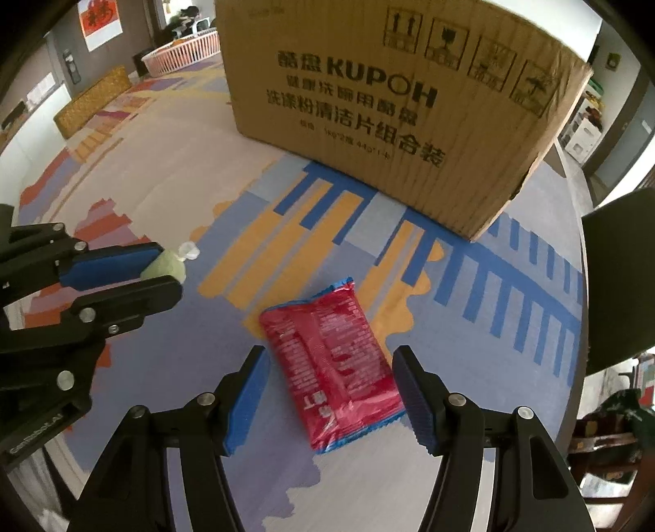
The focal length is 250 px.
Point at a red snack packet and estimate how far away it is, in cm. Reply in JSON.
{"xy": [337, 372], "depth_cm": 11.4}
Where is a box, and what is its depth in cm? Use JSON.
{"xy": [440, 102], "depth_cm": 9.2}
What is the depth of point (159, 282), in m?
0.092
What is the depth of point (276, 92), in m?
0.139
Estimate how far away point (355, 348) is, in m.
0.120
